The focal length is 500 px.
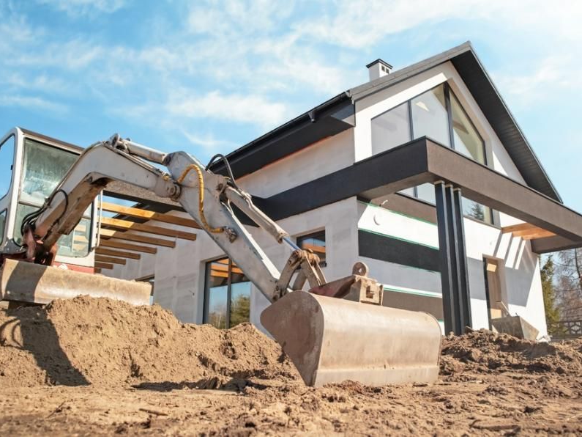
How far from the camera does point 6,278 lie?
19.5 ft

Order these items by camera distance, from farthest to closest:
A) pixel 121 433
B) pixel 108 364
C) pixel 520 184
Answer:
pixel 520 184 > pixel 108 364 > pixel 121 433

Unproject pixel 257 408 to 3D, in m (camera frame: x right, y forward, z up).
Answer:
(-0.21, 3.09, -1.16)

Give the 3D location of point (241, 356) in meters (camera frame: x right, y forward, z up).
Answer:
(-0.60, 6.11, -1.68)

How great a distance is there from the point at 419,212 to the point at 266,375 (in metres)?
7.69

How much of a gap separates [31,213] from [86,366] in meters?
3.28

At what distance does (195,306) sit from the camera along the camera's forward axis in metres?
13.8

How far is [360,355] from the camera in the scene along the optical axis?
4.00m

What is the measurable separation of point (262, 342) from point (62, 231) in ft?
9.96

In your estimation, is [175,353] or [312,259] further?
[175,353]

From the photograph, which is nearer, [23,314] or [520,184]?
[23,314]

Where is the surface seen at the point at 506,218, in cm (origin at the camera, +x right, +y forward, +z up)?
(629, 1469, 1)

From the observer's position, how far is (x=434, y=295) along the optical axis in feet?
37.3

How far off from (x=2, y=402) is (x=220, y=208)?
244 centimetres

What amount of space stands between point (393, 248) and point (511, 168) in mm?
7554

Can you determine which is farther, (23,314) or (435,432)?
(23,314)

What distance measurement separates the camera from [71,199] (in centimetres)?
655

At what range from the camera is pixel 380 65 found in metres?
13.7

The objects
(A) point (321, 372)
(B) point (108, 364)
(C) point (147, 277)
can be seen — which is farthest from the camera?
(C) point (147, 277)

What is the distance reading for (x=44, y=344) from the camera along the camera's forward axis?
206 inches

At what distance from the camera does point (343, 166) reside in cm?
1110

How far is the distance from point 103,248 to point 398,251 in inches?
372

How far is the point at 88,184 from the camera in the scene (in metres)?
6.39
